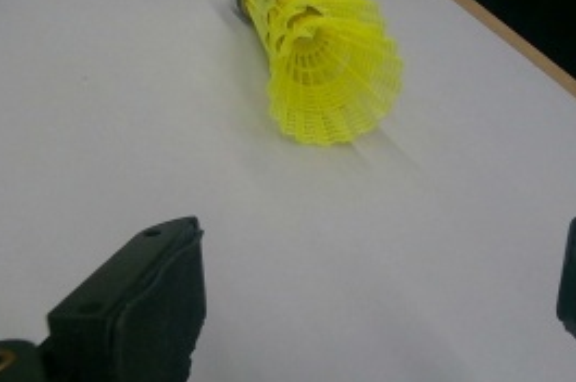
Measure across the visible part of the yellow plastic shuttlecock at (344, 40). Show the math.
Actual span ≈ 5.7 cm
Endpoints: (270, 65), (384, 28)
Span in the image = √((384 - 270)² + (65 - 28)²) = 120 px
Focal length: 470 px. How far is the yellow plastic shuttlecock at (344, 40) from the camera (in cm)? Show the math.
Depth = focal length · actual span / span in the image = 470 · 5.7 / 120 = 22.3 cm
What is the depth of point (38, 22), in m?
0.223
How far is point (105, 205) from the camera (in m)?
0.171
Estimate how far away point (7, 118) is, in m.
0.181
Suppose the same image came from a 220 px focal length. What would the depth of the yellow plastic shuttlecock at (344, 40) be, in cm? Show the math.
Depth = focal length · actual span / span in the image = 220 · 5.7 / 120 = 10.4 cm
